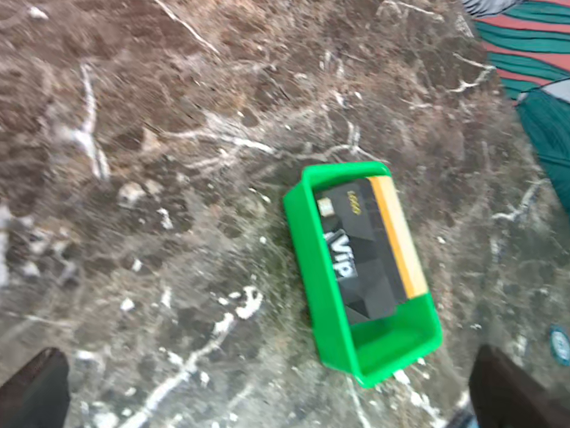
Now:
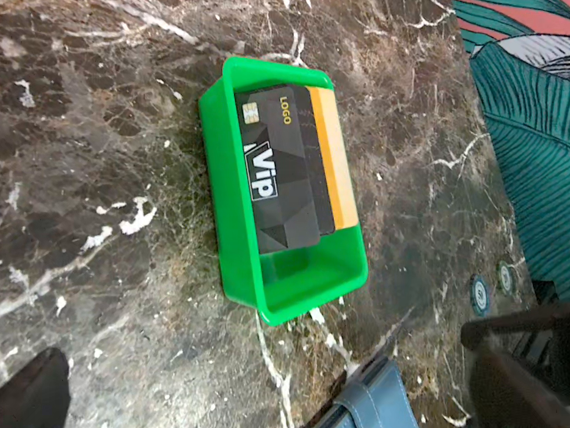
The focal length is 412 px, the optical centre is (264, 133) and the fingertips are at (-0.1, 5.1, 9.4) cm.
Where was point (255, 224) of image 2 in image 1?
[342, 301]
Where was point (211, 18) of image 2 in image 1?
[283, 129]
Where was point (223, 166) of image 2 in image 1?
[310, 253]
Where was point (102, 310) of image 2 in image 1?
[233, 381]
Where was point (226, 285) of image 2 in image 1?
[321, 354]
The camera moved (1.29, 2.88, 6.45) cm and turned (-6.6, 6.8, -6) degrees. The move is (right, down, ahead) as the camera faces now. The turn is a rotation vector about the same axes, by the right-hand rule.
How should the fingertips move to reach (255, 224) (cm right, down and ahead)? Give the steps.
Same point in image 1: (342, 301)
Lens distortion: small, but non-square pixels can throw off triangulation
Estimated depth ≈ 23.3 cm
Right of the camera ≈ -0.5 cm
Down from the camera ≈ 4.8 cm
From the fingertips = (right, down, depth) - fingertips = (-0.5, 4.8, 23.3) - (-0.1, 5.1, 9.4) = (-0.4, -0.3, 13.9) cm
Is that point where the fingertips would close? no
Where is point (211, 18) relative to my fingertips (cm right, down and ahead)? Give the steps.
Same point in image 1: (283, 129)
Lens distortion: small, but non-square pixels can throw off triangulation
Estimated depth ≈ 27.6 cm
Right of the camera ≈ -3.6 cm
Down from the camera ≈ -7.2 cm
From the fingertips = (right, down, depth) - fingertips = (-3.6, -7.2, 27.6) - (-0.1, 5.1, 9.4) = (-3.5, -12.3, 18.2) cm
Is that point where the fingertips would close? no
